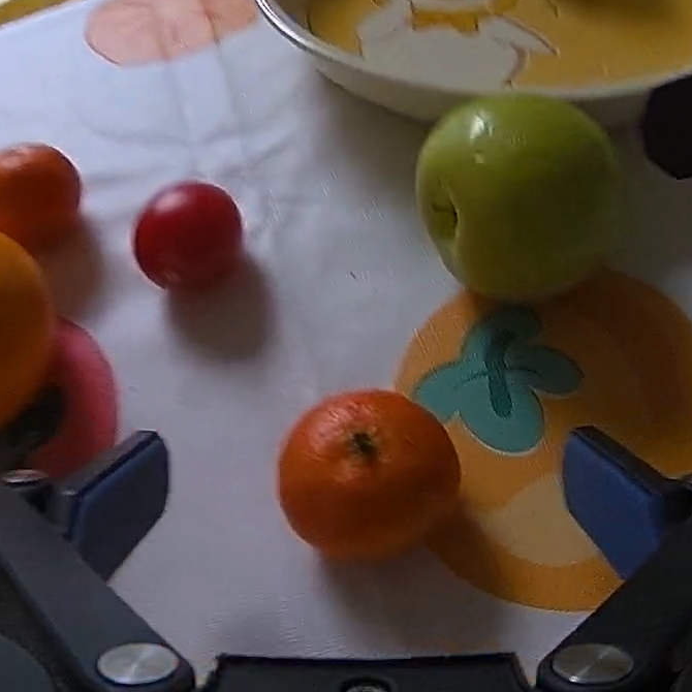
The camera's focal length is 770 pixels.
(1) Ignore everything else; how wide is the green apple @ (520,188)?
A. 5 centimeters
B. 11 centimeters
C. 3 centimeters
Solution: A. 5 centimeters
(2) Does a 1.3 centimeters opening suffice to grasp the small red tomato @ (186,239) across its width?
A. No
B. Yes
Solution: A. No
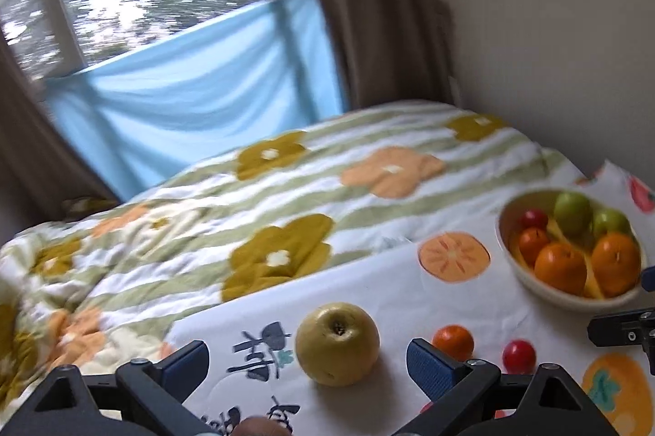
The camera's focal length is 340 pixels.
(3) Does a 20 centimeters opening suffice to grasp the large yellowish pear-like fruit @ (337,338) across its width?
A. No
B. Yes
Solution: B. Yes
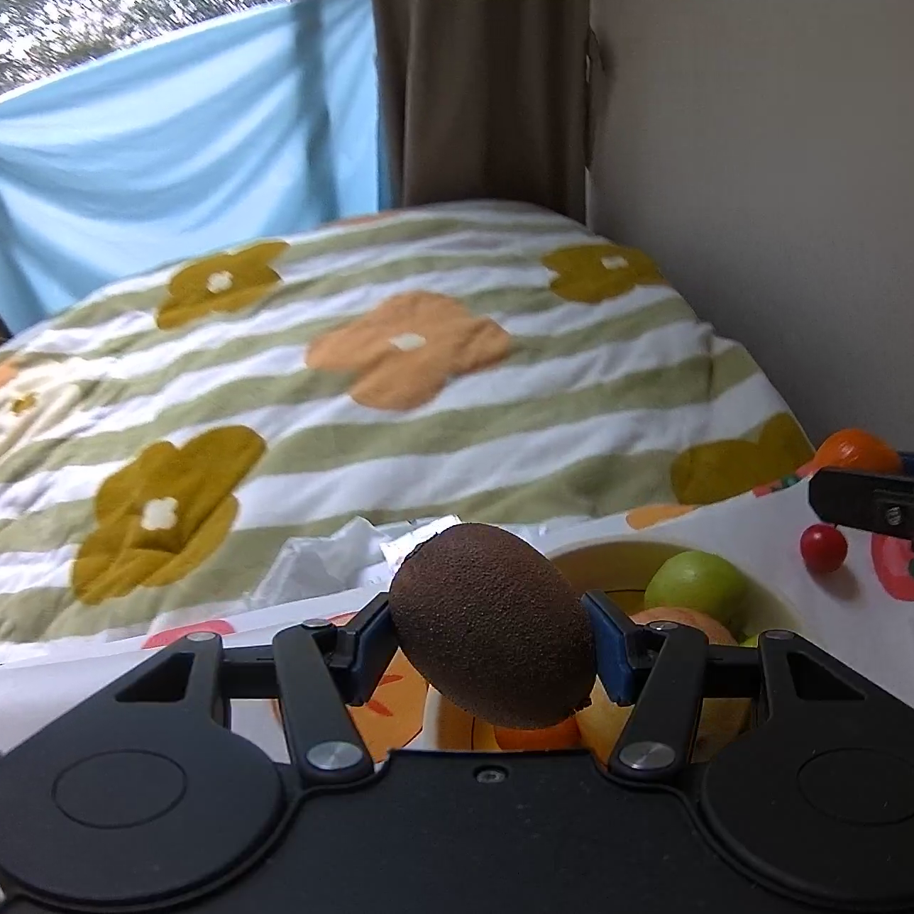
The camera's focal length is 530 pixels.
(4) Does a 3.1 centimeters opening suffice to grasp the brown kiwi @ (490,624) across its width?
A. Yes
B. No
Solution: B. No
